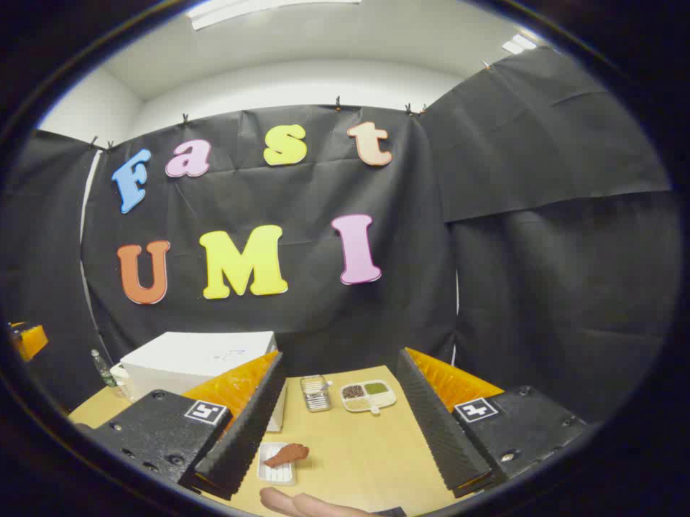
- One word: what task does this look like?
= Cooking
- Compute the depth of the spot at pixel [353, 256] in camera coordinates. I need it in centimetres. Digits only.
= 95.4
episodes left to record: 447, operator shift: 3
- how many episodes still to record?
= 447 episodes
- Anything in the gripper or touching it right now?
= No, the jaws are open and look empty.
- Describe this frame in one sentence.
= A fisheye view past two black and orange gripper jaws shows a wooden table with a white box, small trays and a hand near a reddish-brown food-like item, in front of a black curtain with colorful letters spelling "Fast UMI".
